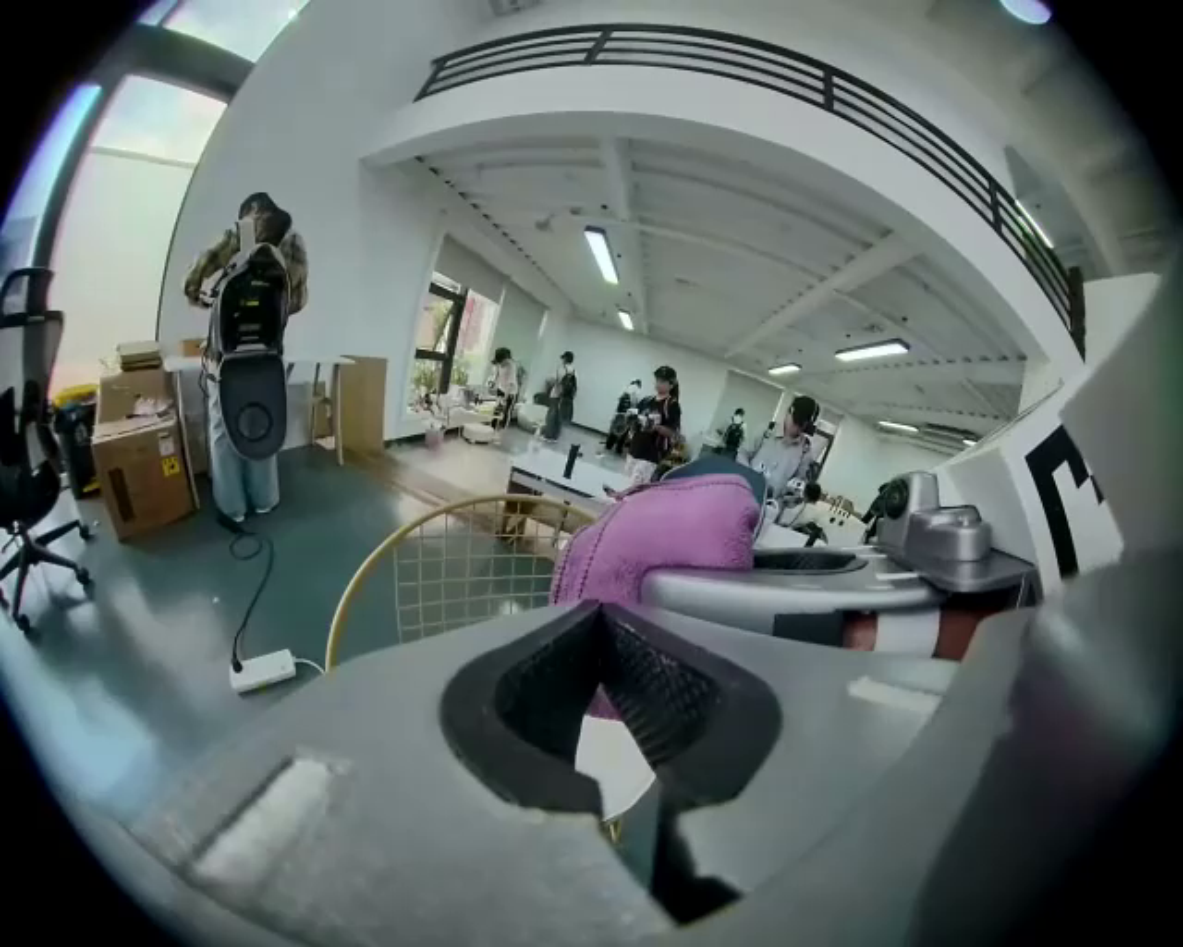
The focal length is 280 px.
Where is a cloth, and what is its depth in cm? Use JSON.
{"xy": [657, 550], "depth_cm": 11.8}
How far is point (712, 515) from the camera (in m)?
0.12
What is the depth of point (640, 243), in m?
2.50
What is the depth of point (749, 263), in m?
2.24
